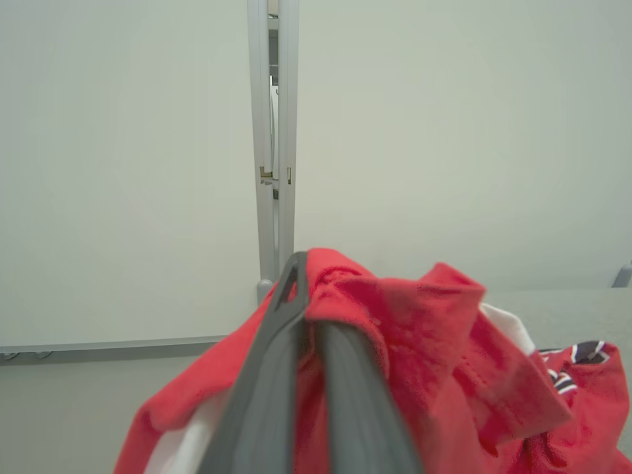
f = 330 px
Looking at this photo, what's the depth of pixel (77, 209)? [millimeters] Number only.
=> 624
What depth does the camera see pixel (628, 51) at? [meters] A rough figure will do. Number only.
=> 0.66
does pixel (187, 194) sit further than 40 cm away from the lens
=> yes
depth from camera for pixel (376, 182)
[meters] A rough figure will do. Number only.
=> 0.70
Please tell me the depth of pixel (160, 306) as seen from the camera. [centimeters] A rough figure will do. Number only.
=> 74
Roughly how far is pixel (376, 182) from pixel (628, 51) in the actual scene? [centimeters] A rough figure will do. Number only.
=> 58
